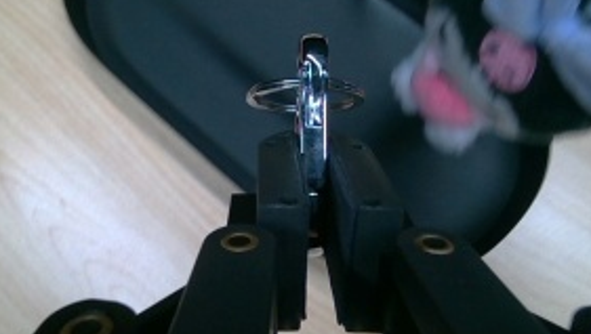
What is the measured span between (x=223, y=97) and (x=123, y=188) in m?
0.080

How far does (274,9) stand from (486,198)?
164 millimetres

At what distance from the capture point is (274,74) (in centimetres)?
26.9

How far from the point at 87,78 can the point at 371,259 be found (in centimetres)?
25.1

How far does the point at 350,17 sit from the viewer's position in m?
0.273

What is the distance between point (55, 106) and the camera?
10.70 inches

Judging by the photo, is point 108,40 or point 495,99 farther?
point 108,40

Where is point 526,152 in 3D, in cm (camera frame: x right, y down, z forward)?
(12.6, -0.8, 25.6)

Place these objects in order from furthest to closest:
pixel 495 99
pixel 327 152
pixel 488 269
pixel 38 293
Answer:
pixel 38 293
pixel 495 99
pixel 327 152
pixel 488 269

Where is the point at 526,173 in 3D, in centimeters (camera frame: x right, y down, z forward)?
(12.5, 0.3, 25.4)

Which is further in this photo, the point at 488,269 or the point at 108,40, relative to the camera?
the point at 108,40

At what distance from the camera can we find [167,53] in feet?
0.893

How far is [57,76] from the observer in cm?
27.4

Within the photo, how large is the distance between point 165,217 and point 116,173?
40 mm

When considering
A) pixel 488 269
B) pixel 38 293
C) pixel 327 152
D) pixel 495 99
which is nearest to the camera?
pixel 488 269

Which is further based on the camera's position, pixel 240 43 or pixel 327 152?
pixel 240 43

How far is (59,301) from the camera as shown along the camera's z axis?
255 millimetres

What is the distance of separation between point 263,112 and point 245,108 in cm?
1.2

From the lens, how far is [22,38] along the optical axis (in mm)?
278

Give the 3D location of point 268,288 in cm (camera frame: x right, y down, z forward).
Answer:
(-0.4, 1.7, 6.2)

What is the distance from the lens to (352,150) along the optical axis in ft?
0.318

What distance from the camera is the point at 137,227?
10.26 inches
